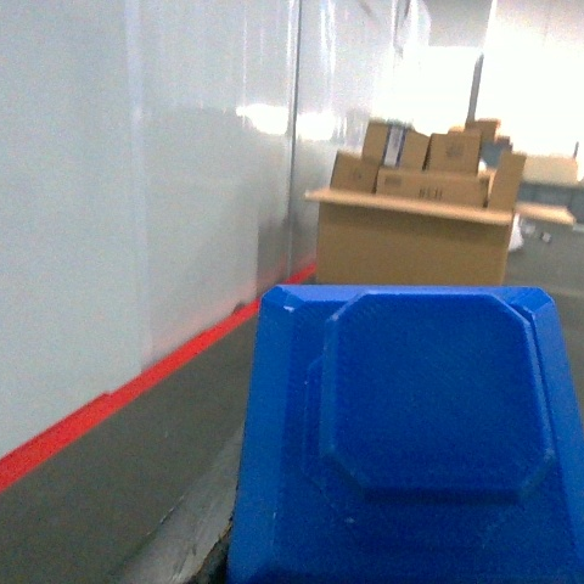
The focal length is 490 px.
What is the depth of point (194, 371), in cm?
80.6
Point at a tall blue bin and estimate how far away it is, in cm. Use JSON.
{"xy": [415, 449], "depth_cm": 6.3}
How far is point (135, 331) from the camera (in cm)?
76.4
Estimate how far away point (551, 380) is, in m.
0.07
